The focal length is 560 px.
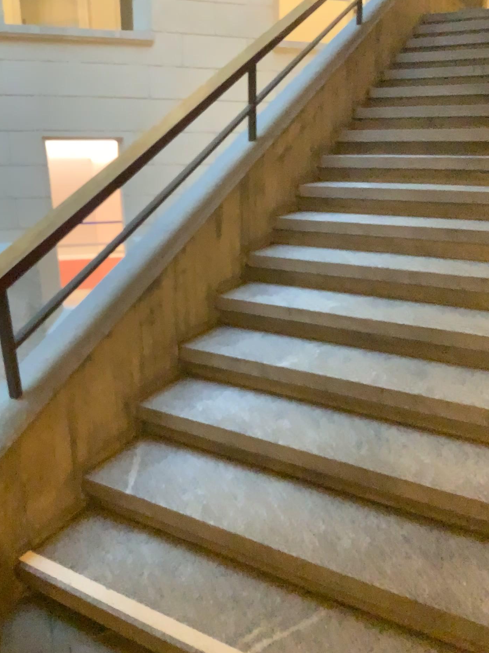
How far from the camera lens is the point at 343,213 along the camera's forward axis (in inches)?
125

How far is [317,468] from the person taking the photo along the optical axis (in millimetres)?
1972

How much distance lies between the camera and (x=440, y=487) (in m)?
1.76

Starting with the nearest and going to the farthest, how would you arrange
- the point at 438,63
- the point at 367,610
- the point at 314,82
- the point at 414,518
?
the point at 367,610 < the point at 414,518 < the point at 314,82 < the point at 438,63

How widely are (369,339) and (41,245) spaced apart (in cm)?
137

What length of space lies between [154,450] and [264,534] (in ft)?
2.13

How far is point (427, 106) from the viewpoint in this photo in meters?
3.96

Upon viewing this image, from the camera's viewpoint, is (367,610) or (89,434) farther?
(89,434)

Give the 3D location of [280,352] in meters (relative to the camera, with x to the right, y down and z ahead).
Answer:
(0.16, 0.11, 2.43)

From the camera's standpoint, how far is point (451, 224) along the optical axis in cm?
290

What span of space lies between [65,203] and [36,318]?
0.44 metres

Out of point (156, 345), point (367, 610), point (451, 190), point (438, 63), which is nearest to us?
point (367, 610)

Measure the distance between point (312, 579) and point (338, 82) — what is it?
127 inches

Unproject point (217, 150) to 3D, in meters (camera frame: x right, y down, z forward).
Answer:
(-0.13, -0.87, 2.78)

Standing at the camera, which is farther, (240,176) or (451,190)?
(451,190)

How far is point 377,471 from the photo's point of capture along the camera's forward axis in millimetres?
1853

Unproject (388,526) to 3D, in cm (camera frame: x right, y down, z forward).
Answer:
(46, 64, 182)

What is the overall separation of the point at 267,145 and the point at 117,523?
2068mm

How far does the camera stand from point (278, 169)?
10.4ft

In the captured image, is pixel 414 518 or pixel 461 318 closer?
pixel 414 518

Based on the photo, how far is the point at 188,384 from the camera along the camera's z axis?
8.20ft

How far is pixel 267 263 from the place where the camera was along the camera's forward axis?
3015 millimetres

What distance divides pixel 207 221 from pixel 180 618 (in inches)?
65.2
